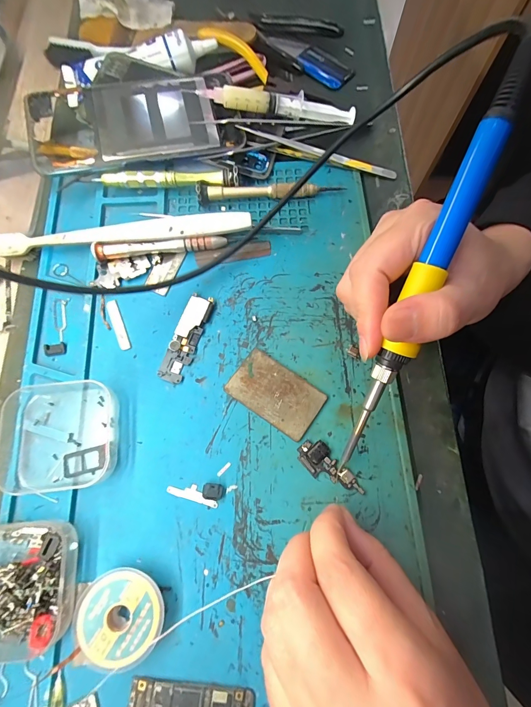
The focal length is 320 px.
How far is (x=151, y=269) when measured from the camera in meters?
0.24

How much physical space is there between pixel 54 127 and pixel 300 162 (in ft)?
0.72

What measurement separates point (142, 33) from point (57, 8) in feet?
0.30

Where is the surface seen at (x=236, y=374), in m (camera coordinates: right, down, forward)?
(-0.019, 0.015, 0.217)

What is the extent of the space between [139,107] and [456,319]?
286 millimetres

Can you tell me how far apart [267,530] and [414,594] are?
0.271 feet

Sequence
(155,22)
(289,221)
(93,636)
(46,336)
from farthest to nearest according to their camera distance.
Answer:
(155,22) → (289,221) → (46,336) → (93,636)

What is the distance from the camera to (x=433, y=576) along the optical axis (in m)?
0.18

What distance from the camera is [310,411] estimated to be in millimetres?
209

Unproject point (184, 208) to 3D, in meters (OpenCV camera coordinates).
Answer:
(-0.063, -0.115, 0.264)

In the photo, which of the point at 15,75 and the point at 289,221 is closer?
the point at 289,221

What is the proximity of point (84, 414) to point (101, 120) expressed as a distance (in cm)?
22.7

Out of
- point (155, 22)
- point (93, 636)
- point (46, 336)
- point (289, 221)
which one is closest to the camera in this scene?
point (93, 636)

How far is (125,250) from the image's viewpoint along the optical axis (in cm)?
24.0

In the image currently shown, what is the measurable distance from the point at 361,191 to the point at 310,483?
22.8cm

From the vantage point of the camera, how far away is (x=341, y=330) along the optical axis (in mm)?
228

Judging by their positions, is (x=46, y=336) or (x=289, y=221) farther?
(x=289, y=221)

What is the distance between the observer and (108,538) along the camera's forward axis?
191mm

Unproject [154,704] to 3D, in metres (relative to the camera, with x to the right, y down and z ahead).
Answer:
(-0.057, 0.181, 0.162)

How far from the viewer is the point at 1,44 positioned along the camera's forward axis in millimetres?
290

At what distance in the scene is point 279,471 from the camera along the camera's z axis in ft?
0.65

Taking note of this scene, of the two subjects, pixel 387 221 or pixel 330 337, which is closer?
pixel 387 221

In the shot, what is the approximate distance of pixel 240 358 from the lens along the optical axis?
0.22m
